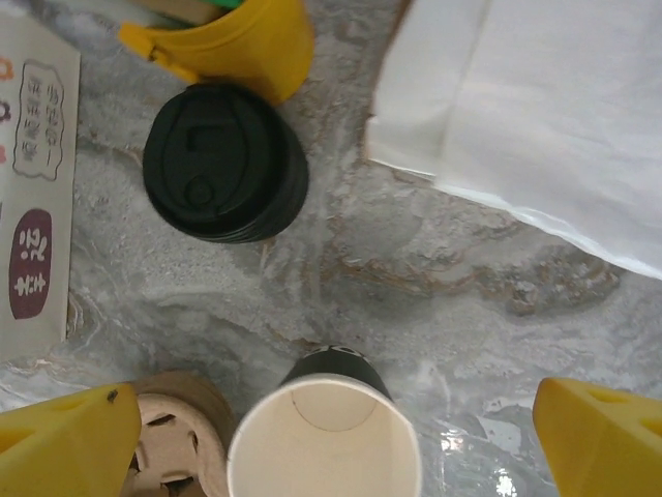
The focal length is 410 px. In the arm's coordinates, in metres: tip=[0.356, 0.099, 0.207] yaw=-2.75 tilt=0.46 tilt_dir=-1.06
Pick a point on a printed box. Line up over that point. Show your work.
Printed box: at (31, 176)
Going straight down, the gripper lands at: (352, 302)
Gap right in the image ≈ -0.200 m
Gap up in the image ≈ 0.088 m
Image right, in the arm's axes = (cos(yaw), sin(yaw)) = (cos(-2.75), sin(-2.75)) = (-0.924, -0.382)
Image up, in the arm's axes = (-sin(yaw), cos(yaw)) = (0.382, -0.924)
Move = gap right * image right + gap up * image up = -0.200 * (-0.924, -0.382) + 0.088 * (0.382, -0.924) = (0.218, -0.005) m
Goal = tip + move = (0.356, 0.099) + (0.218, -0.005) = (0.574, 0.094) m
Distance to move = sqrt(0.218^2 + (-0.005)^2) = 0.218 m
Lined up before the move (within 0.02 m)? 0.218 >= 0.02, so no
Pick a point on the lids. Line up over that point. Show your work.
Lids: at (222, 161)
Going straight down, the gripper lands at: (352, 302)
Gap right in the image ≈ -0.064 m
Gap up in the image ≈ 0.085 m
Image right, in the arm's axes = (cos(yaw), sin(yaw)) = (cos(-2.75), sin(-2.75)) = (-0.924, -0.382)
Image up, in the arm's axes = (-sin(yaw), cos(yaw)) = (0.382, -0.924)
Move = gap right * image right + gap up * image up = -0.064 * (-0.924, -0.382) + 0.085 * (0.382, -0.924) = (0.092, -0.054) m
Goal = tip + move = (0.356, 0.099) + (0.092, -0.054) = (0.448, 0.045) m
Distance to move = sqrt(0.092^2 + (-0.054)^2) = 0.107 m
Lined up before the move (within 0.02 m)? 0.107 >= 0.02, so no
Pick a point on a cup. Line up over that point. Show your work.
Cup: at (327, 445)
Going straight down, the gripper lands at: (352, 302)
Gap right in the image ≈ -0.018 m
Gap up in the image ≈ -0.094 m
Image right, in the arm's axes = (cos(yaw), sin(yaw)) = (cos(-2.75), sin(-2.75)) = (-0.924, -0.382)
Image up, in the arm's axes = (-sin(yaw), cos(yaw)) = (0.382, -0.924)
Move = gap right * image right + gap up * image up = -0.018 * (-0.924, -0.382) + (-0.094) * (0.382, -0.924) = (-0.019, 0.094) m
Goal = tip + move = (0.356, 0.099) + (-0.019, 0.094) = (0.337, 0.193) m
Distance to move = sqrt((-0.019)^2 + 0.094^2) = 0.096 m
Lined up before the move (within 0.02 m)? 0.096 >= 0.02, so no
